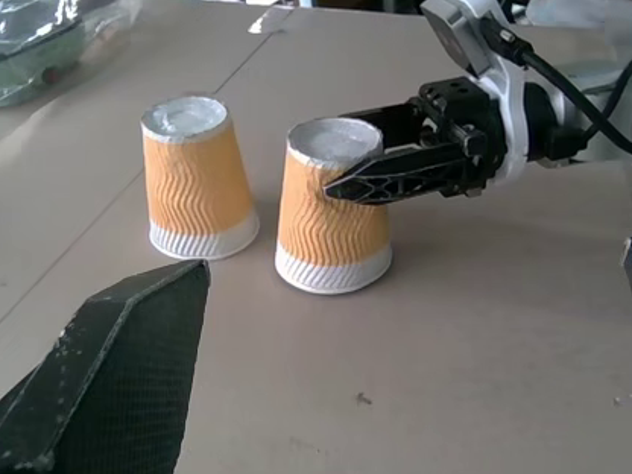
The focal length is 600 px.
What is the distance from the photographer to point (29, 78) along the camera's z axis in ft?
1.878

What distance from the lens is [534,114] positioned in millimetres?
322

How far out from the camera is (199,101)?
38.3cm

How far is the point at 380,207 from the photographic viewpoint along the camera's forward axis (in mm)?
344

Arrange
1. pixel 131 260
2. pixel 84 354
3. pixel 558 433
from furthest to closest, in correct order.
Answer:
pixel 131 260, pixel 558 433, pixel 84 354

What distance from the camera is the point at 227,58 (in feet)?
2.118

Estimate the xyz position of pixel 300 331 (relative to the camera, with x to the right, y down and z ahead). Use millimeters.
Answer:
(-9, 52, 334)

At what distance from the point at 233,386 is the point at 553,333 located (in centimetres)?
17.6

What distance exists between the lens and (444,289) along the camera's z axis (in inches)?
14.07

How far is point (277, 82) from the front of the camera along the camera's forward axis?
597 millimetres

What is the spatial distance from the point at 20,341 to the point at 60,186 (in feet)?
0.525

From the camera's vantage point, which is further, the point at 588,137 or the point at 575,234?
the point at 575,234

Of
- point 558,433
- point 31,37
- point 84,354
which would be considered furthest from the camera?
point 31,37

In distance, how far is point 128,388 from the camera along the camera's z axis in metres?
0.073

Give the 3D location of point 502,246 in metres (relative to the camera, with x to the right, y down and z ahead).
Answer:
(0.121, 0.006, 0.386)

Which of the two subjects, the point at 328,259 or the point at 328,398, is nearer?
the point at 328,398

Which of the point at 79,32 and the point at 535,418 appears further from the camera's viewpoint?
the point at 79,32

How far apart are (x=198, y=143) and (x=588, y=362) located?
0.248 meters

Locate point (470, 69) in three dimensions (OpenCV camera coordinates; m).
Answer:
(0.089, -0.098, 0.344)

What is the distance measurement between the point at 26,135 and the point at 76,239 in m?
0.174

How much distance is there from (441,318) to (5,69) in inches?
17.74

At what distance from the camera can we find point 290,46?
0.670 meters
